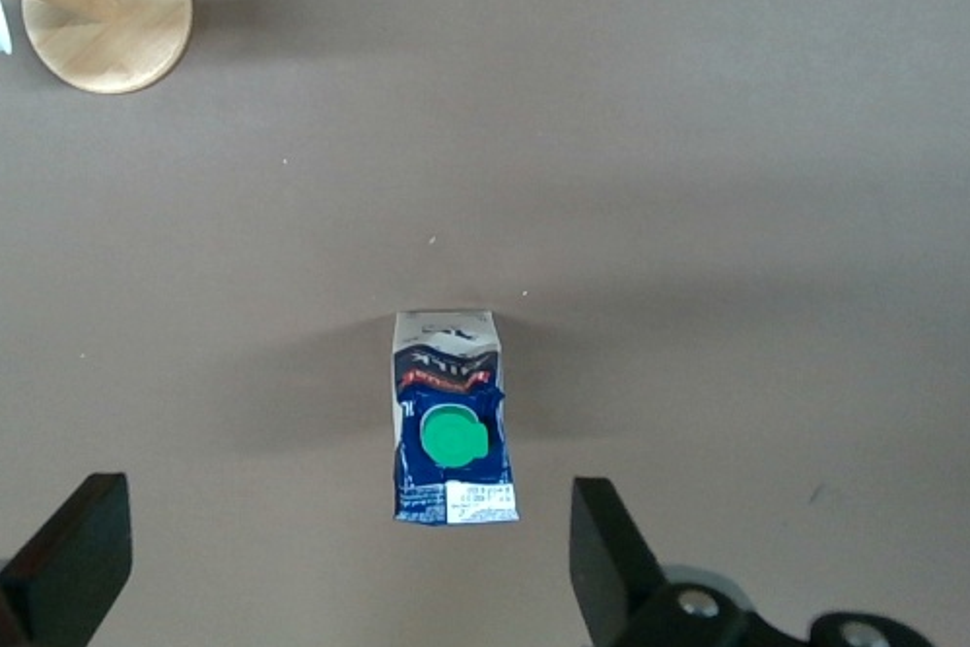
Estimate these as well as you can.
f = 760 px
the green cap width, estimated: 3 cm
